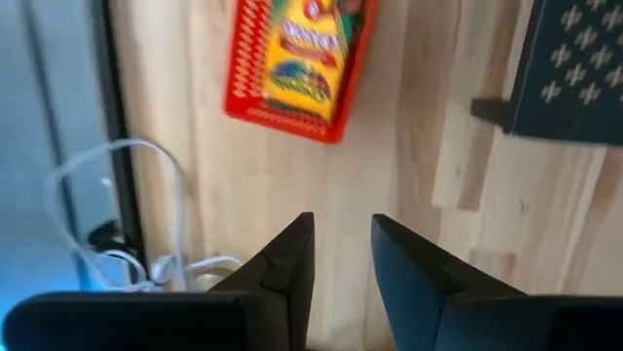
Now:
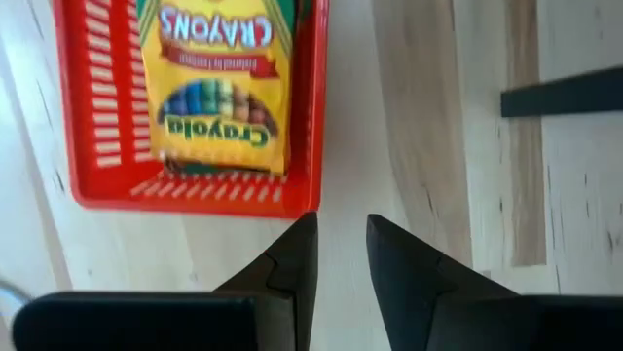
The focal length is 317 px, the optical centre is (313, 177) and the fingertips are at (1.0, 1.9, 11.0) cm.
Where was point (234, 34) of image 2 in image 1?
[317, 40]
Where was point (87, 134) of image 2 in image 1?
[232, 75]
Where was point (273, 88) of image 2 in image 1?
[332, 73]
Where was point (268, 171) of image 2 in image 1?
[320, 117]
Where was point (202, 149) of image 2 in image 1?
[288, 97]
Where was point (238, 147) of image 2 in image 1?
[307, 100]
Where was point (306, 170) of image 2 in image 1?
[341, 121]
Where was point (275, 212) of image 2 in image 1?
[320, 139]
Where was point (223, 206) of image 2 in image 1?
[294, 130]
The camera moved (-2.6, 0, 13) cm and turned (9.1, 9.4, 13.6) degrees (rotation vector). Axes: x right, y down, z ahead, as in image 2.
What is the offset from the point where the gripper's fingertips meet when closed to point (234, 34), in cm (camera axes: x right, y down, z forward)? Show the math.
Match in image 1: (317, 40)
Lens distortion: small
With the camera's turn undone = (317, 40) rotated by (-9.1, -9.4, -13.6) degrees = (241, 103)
Disparity in y = 103 - 34 = 69 px
Pixels from centre = 103 - 177 = -74 px
Depth = (focal length * move down - pixels from centre * move ahead) / disparity = (317 * 0 - (-74) * 13) / 69 = (0 - (-962)) / 69 = 962 / 69 = 13.9 cm
Right of the camera = (x - centre x) * depth / focal length = (234 - 313) * 13.9 / 317 = -3.5 cm
Down from the camera = (y - centre y) * depth / focal length = (34 - 177) * 13.9 / 317 = -6.3 cm
From the fingertips = (right, down, depth) - fingertips = (-3.5, -6.3, 13.9) - (1.0, 1.9, 11.0) = (-4.5, -8.2, 2.9) cm
Between the fingers? no
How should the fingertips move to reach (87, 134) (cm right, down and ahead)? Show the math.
Match in image 1: (232, 75)
Lens distortion: small
With the camera's turn undone = (232, 75) rotated by (-9.1, -9.4, -13.6) degrees = (161, 152)
Disparity in x = 161 - 87 = 74 px
Pixels from centre = 161 - 313 = -152 px
Depth = (focal length * move right - pixels from centre * move ahead) / disparity = (317 * (-2.6) - (-152) * 13) / 74 = (-824.2 - (-1976)) / 74 = 1151.8 / 74 = 15.6 cm
Right of the camera ~ -11.3 cm
Down from the camera ~ -2.2 cm
From the fingertips = (right, down, depth) - fingertips = (-11.3, -2.2, 15.6) - (1.0, 1.9, 11.0) = (-12.3, -4.1, 4.6) cm
Between the fingers? no
